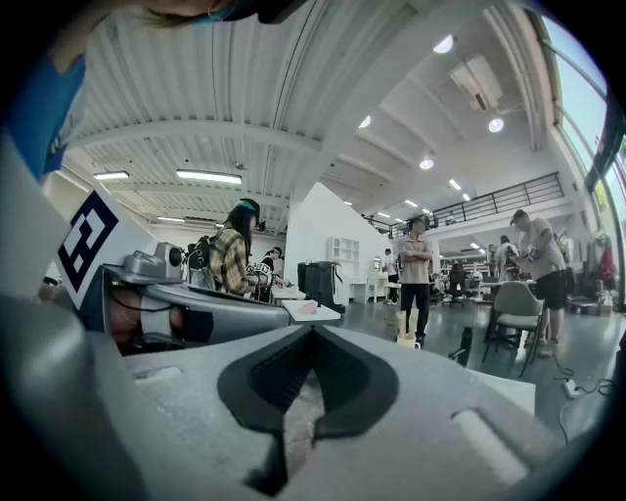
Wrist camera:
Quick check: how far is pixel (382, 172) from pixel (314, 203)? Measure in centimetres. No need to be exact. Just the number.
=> 508
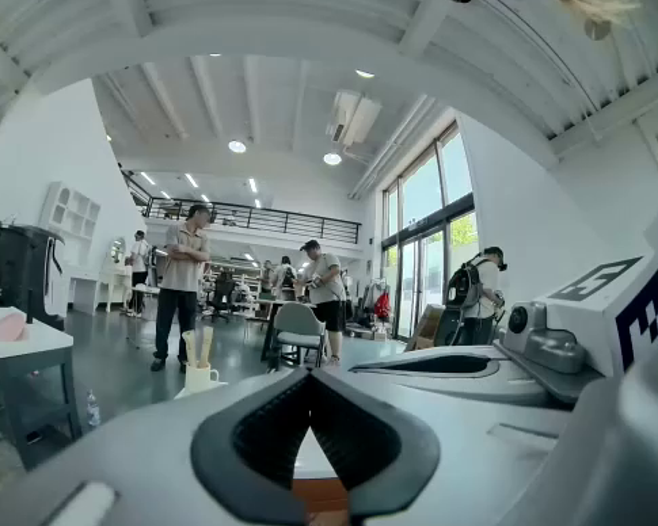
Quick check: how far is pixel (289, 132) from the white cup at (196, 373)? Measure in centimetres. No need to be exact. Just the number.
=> 731
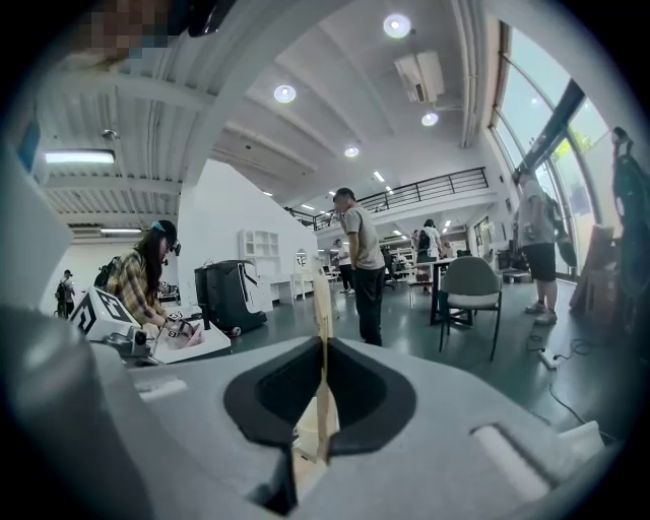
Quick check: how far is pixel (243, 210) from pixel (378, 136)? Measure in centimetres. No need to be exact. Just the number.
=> 602
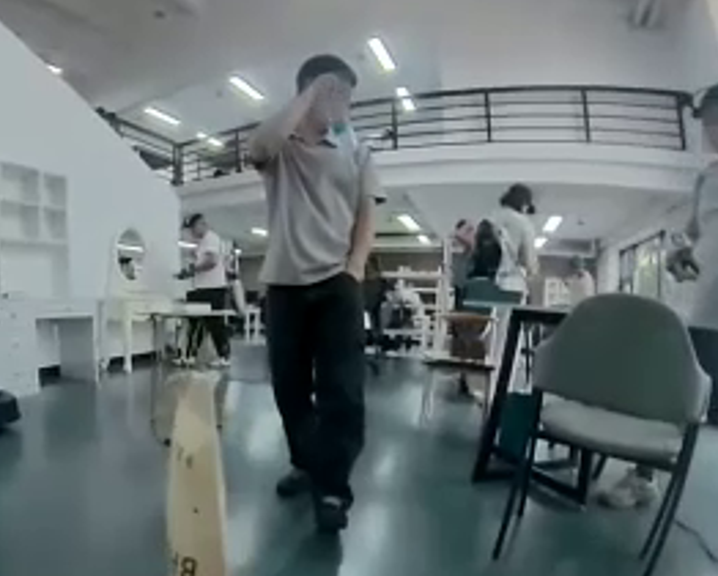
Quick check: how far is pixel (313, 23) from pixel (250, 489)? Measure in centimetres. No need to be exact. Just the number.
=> 722
